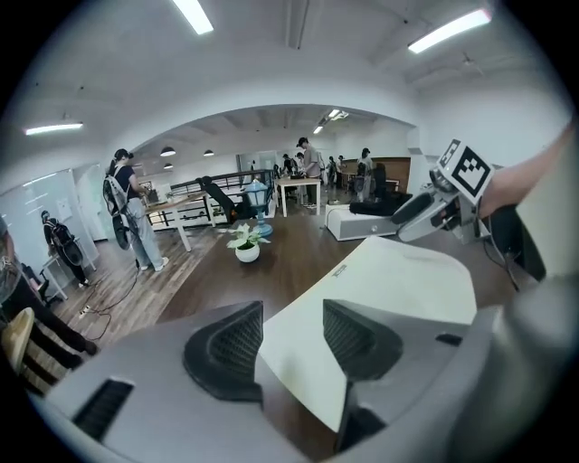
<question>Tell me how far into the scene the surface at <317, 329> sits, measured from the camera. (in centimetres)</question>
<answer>Approximately 14.0cm</answer>
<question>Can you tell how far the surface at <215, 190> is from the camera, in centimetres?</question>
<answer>Approximately 182.4cm</answer>
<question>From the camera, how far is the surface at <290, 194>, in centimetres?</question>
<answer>Approximately 424.1cm</answer>
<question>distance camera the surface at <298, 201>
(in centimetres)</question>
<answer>Approximately 398.0cm</answer>
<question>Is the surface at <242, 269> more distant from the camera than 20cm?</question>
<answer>Yes</answer>
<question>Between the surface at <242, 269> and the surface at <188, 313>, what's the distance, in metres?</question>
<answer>Approximately 0.156m</answer>
